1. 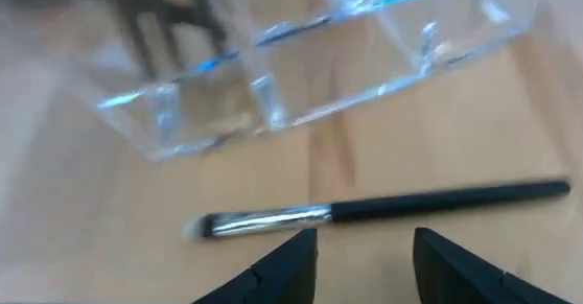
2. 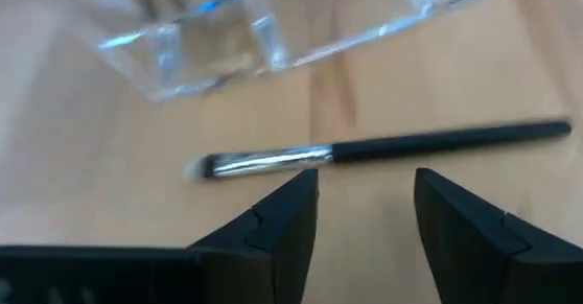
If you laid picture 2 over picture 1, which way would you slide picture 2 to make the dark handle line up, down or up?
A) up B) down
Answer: B
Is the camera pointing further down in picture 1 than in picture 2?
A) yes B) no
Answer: B
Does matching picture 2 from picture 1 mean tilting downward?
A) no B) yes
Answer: B
